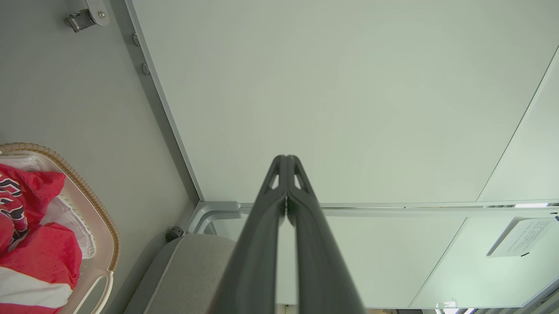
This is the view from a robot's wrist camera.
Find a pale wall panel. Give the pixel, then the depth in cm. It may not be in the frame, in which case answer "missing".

column 349, row 87, 60.8 cm

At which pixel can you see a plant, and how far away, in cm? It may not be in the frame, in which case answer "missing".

missing

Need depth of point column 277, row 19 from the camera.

53.0 cm

